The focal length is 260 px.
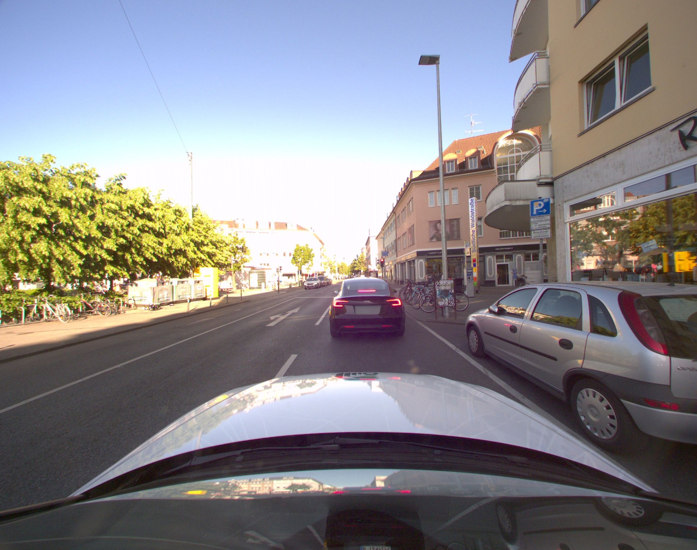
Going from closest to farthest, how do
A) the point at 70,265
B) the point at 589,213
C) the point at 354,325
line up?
the point at 354,325
the point at 589,213
the point at 70,265

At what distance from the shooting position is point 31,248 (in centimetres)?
991

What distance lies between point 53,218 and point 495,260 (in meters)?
29.3

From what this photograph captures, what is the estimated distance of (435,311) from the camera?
33.0ft

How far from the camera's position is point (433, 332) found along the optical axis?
668cm

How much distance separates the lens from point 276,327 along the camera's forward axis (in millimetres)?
7882

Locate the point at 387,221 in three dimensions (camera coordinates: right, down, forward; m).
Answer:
(6.06, -9.32, 47.10)

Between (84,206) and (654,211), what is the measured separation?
2649 cm

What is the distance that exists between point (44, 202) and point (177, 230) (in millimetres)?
6443

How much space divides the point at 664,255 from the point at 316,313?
9.95 m

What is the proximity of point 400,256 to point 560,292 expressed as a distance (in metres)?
34.5

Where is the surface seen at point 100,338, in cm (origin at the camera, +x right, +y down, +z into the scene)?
(-768, 194, 792)

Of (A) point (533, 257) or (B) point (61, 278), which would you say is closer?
(B) point (61, 278)

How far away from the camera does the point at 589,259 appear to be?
8218mm

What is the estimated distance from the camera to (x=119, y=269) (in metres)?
13.0

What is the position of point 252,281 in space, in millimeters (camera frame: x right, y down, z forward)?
(-14159, 1088, 36735)

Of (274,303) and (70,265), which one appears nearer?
(70,265)

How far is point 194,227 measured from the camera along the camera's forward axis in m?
18.3

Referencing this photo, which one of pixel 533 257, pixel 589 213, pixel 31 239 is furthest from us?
pixel 533 257

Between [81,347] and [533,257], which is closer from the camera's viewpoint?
[81,347]

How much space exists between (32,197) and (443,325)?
1582 centimetres

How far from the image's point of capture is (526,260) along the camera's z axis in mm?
23965

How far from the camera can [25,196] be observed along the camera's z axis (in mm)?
10058
